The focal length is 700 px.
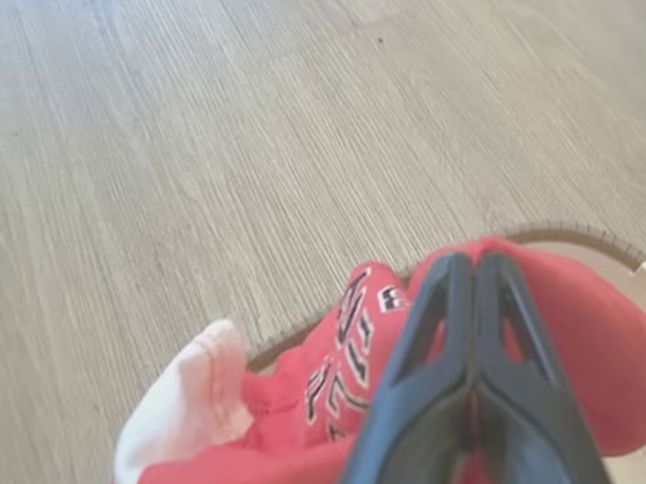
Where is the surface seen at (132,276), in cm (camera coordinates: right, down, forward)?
(-14.6, 2.6, 59.9)

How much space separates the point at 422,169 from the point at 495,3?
0.718 feet

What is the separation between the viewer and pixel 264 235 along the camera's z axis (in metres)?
0.595

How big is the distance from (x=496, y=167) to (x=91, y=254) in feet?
1.110

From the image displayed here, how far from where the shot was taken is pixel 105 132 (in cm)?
67.8

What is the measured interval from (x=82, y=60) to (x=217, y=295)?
30.5cm

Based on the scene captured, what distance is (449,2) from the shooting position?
0.693 meters

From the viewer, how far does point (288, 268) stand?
0.576m

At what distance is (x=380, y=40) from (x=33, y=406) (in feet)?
1.391

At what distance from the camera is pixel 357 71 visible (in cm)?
66.6

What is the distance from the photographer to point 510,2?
679mm

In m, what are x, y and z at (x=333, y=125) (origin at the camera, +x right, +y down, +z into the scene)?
(0.009, -0.106, 0.639)

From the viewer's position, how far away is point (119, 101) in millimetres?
695

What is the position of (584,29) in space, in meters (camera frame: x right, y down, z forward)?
(0.255, -0.214, 0.643)

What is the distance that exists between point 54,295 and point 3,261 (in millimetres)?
59

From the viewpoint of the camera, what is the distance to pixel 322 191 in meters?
0.606

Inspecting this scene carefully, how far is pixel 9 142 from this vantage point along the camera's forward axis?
0.691 m
